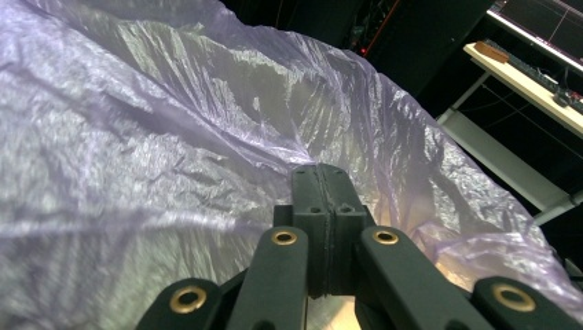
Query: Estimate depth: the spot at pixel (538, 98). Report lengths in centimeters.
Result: 118.6 centimeters.
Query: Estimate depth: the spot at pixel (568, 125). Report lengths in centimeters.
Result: 114.6 centimeters.
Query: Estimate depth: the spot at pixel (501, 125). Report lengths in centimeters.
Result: 170.2 centimeters.
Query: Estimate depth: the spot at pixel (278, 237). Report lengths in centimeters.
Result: 6.9 centimeters.
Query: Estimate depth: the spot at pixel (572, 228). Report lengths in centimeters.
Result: 161.3 centimeters.
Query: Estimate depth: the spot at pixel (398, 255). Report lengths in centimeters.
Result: 6.2 centimeters.
